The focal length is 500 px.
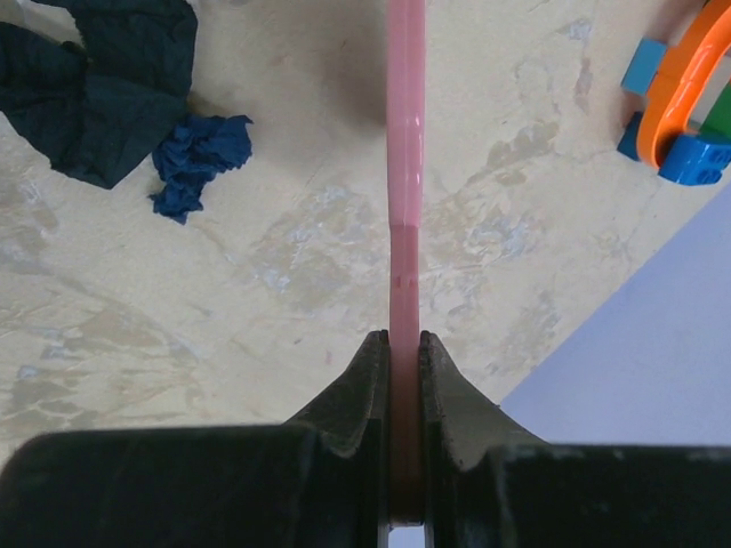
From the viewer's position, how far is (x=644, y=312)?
1.683 ft

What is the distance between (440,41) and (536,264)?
0.227 meters

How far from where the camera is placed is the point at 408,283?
136 millimetres

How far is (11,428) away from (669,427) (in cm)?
53.1

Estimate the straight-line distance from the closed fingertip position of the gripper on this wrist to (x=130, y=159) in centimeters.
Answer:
13.4

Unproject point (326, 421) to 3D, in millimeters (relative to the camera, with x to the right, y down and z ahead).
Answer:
(-6, 24, 82)

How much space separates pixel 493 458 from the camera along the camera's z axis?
37 mm

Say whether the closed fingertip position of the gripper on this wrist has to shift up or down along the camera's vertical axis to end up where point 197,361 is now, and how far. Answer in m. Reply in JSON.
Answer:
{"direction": "down", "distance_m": 0.024}

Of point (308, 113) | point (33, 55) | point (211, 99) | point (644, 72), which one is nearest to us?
point (33, 55)

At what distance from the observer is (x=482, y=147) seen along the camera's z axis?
0.303m

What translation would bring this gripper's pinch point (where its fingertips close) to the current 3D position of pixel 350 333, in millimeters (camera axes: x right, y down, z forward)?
(-22, 15, 209)

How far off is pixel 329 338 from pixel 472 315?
0.440 feet

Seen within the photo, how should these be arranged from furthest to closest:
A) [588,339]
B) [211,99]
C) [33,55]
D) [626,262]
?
1. [588,339]
2. [626,262]
3. [211,99]
4. [33,55]

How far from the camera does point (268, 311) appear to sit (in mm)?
307

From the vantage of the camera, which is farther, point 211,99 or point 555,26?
point 555,26

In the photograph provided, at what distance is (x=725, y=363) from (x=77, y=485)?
568mm

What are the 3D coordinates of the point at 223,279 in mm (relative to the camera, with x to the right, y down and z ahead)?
(-76, 3, 277)

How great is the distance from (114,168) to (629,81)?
31.1cm

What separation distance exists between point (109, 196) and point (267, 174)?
6.9 centimetres

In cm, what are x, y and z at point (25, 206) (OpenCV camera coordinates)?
(-13.6, -2.7, 21.1)

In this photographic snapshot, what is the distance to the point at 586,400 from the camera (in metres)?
0.520

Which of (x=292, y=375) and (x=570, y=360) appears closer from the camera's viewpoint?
(x=292, y=375)

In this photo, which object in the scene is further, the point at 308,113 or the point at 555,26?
the point at 555,26

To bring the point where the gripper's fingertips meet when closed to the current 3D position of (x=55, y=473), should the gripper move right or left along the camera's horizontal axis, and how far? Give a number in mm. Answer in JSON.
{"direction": "left", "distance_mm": 32}

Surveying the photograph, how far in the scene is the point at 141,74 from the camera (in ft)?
0.586

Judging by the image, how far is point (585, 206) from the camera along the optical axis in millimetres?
393

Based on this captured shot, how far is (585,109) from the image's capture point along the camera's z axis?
0.322 meters
